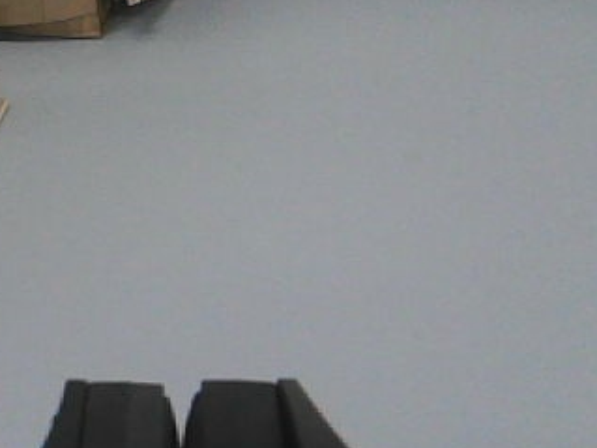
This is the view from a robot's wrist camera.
Could you check which is nearer to the camera, pixel column 115, row 250 or pixel column 485, row 164? Format: JSON
=> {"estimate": "pixel column 115, row 250"}
How far into the scene is pixel column 201, row 201, counting from the camera (centimeters)? Format: JSON
=> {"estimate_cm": 162}
Compute the depth of pixel column 6, row 334 in camera coordinates. Answer in centimeters. Format: JSON
=> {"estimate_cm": 134}
i need the depth for pixel column 356, row 184
Answer in centimeters. Format: JSON
=> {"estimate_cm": 168}
In three-dimensional space, how far apart are pixel column 34, row 248 and pixel column 6, row 334 (centimeters)? Format: JSON
=> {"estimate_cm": 20}
What depth does the camera see pixel column 34, row 248 at (centimeters)? Format: JSON
=> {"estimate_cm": 149}
What's the depth to pixel column 92, row 229 (centimeters)? Format: JSON
=> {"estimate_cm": 154}
